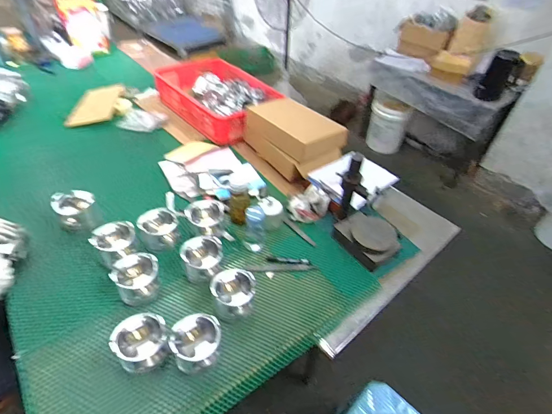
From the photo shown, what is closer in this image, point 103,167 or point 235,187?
point 235,187

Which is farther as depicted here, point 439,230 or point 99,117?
point 99,117

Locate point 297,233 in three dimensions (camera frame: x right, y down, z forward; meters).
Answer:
(0.079, 0.097, 1.175)

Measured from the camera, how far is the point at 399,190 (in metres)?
1.477

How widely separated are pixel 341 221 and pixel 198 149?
28.10 inches

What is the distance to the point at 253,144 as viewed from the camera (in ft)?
4.906

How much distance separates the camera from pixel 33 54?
219.7 cm

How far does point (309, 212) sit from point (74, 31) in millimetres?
2144

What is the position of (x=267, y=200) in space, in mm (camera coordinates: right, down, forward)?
(-29, -23, 1144)

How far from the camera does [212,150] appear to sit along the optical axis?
147.3cm

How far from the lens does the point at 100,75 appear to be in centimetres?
220.0

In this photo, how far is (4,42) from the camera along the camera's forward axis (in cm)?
207.7

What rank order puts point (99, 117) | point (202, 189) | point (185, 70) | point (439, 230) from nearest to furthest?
1. point (202, 189)
2. point (439, 230)
3. point (99, 117)
4. point (185, 70)

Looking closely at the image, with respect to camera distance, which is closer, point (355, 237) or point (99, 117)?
point (355, 237)

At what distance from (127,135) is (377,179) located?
47.38 inches

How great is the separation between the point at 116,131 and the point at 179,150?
40.6 cm

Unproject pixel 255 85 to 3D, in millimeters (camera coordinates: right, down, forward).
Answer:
(-118, -713, 1895)

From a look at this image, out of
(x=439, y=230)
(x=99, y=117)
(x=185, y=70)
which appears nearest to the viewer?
(x=439, y=230)

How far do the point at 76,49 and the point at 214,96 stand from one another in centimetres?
130.2

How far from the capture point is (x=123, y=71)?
2.192 metres

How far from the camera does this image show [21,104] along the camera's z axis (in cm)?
167.4

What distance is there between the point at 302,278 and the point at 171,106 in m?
1.224

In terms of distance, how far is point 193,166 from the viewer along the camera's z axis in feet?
4.558
